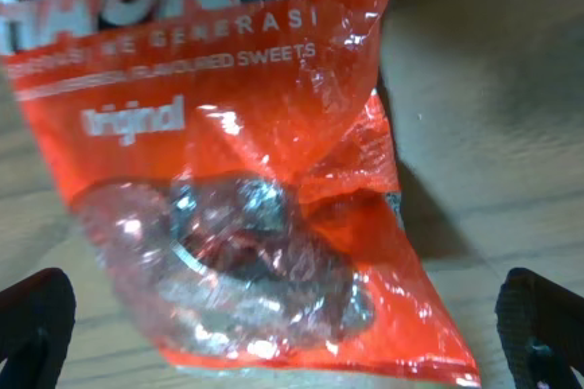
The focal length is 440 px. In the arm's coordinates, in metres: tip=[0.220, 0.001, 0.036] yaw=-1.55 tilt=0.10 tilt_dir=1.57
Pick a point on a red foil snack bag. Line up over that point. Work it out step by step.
Red foil snack bag: at (182, 16)
Spot straight below the gripper: (289, 261)
Error right in the picture ≈ -0.023 m
Error up in the picture ≈ 0.057 m
Picture right, in the arm's axes = (cos(yaw), sin(yaw)) = (cos(-1.55), sin(-1.55)) = (0.021, -1.000)
Picture up, in the arm's axes = (-sin(yaw), cos(yaw)) = (1.000, 0.021)
Move = error right × picture right + error up × picture up = -0.023 × (0.021, -1.000) + 0.057 × (1.000, 0.021) = (0.057, 0.024) m
Target = tip + move = (0.220, 0.001) + (0.057, 0.024) = (0.277, 0.025) m
Length of the move = √(0.057² + 0.024²) = 0.062 m
Lined up already (within 0.02 m)? 0.062 ≥ 0.02, so no
